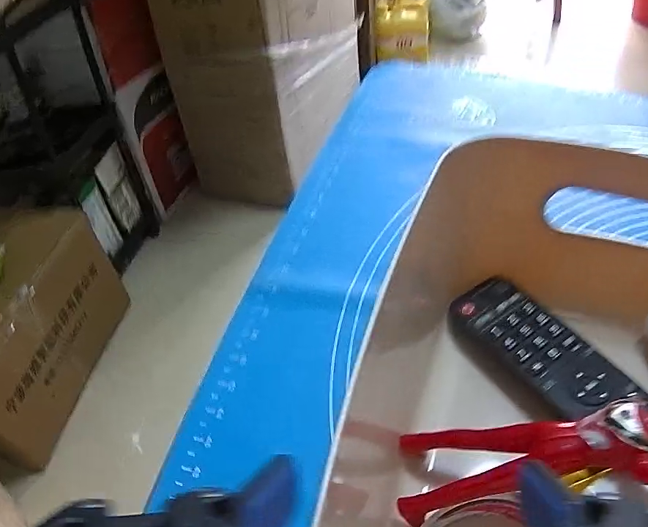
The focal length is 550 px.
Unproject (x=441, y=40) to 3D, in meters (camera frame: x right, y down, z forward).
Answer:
(0.359, -0.747, 1.683)

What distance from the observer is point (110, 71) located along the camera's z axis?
92.6cm

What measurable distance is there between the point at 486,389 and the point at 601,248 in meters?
0.109

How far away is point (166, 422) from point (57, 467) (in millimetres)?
218

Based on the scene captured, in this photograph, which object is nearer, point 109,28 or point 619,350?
point 619,350

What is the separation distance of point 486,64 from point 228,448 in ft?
5.095

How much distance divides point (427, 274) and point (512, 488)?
4.46 inches

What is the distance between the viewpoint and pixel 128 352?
95.0cm

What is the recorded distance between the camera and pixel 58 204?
0.937m

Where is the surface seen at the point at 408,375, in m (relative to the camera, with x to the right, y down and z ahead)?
(0.042, 0.055, 0.264)

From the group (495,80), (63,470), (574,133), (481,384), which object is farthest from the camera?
(63,470)

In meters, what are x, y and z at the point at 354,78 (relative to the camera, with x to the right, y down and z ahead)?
(0.059, -0.438, 1.242)

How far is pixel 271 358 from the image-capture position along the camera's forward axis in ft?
1.110

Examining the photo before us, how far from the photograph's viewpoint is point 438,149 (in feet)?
1.542

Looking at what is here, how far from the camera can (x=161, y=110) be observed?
3.528 feet

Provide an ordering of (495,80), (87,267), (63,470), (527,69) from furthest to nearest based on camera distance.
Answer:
(527,69) → (87,267) → (63,470) → (495,80)

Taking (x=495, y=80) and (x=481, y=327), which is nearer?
(x=481, y=327)

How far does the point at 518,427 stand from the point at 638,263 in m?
0.141

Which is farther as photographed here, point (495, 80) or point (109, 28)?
point (109, 28)

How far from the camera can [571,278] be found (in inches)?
12.26

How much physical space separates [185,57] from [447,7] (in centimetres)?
99.2

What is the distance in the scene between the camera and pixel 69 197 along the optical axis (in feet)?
3.028

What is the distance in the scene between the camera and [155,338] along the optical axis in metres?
0.966
